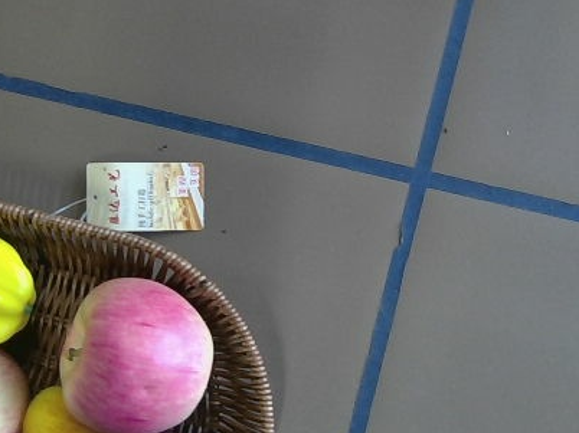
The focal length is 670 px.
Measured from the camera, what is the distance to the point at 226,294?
41.4 centimetres

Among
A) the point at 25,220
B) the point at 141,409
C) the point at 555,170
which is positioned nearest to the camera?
the point at 141,409

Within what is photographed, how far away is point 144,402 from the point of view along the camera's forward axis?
33.2 cm

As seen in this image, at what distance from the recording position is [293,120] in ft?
1.343

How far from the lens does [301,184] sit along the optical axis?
0.410 meters

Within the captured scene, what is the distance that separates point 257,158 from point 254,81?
0.157ft

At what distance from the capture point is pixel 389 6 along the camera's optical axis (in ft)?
1.327

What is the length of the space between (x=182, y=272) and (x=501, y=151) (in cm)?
20.3

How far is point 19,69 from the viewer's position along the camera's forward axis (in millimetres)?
418

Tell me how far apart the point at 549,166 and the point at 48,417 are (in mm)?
323

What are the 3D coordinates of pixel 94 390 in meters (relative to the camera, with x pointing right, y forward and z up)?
(-0.097, 0.330, -0.086)

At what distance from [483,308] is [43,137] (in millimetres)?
292

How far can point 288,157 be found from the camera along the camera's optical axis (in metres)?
0.410

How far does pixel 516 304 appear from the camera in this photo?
40.4 cm

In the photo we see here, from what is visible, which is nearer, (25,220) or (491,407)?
(25,220)

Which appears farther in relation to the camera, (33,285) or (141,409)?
(33,285)

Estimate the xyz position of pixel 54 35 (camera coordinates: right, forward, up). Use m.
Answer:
(-0.148, 0.417, 0.114)

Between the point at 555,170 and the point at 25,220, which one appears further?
the point at 555,170

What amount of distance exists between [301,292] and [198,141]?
0.373 feet

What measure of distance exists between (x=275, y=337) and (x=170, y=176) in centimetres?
11.9

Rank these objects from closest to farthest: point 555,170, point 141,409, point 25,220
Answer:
point 141,409, point 25,220, point 555,170

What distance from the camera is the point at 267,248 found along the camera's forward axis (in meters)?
0.412

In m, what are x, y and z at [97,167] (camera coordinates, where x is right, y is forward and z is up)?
(-0.118, 0.407, 0.030)
